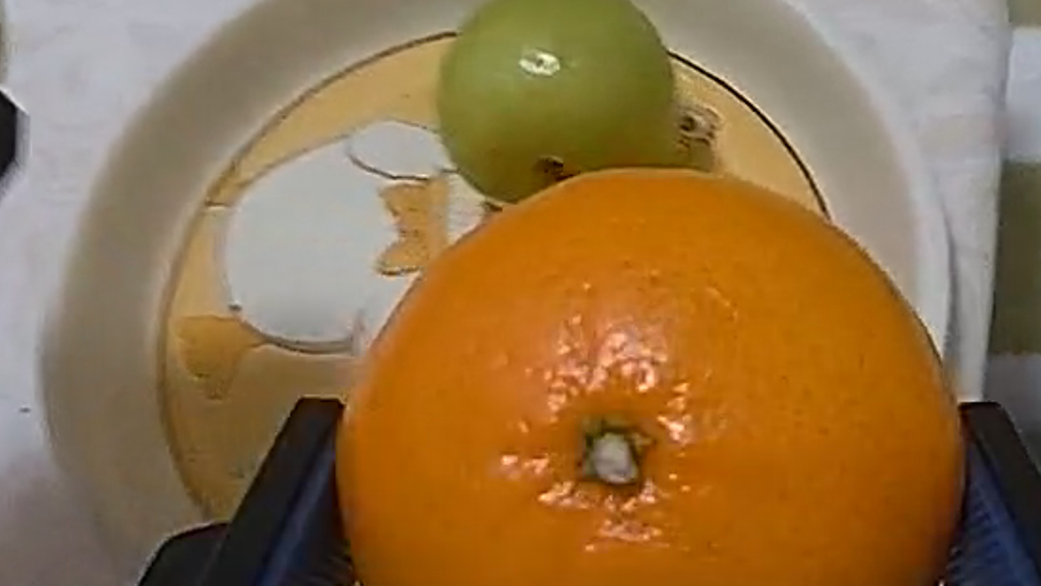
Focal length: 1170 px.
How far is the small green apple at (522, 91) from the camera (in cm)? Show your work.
Actual size: about 5.4 cm
Edge pixels: (434, 110), (673, 59)
Size in pixels = sqrt((673 - 434)^2 + (110 - 59)^2) = 244 px
Depth = focal length * actual size / size in pixels = 1170 * 5.4 / 244 = 25.9 cm
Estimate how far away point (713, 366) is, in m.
0.09
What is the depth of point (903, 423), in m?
0.09
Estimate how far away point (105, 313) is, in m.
0.25
